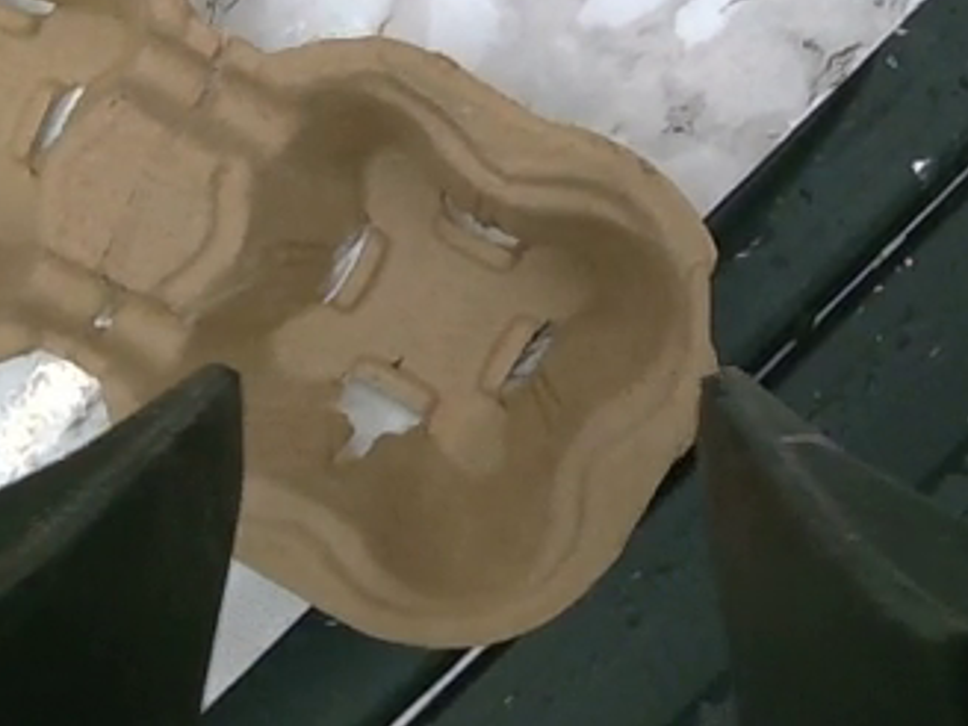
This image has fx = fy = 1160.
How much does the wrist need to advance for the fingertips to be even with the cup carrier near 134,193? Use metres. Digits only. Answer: 0.061
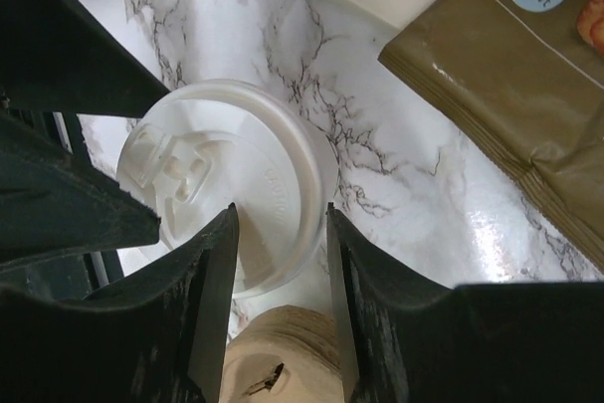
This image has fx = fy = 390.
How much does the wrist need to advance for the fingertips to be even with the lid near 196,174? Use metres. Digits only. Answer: 0.016
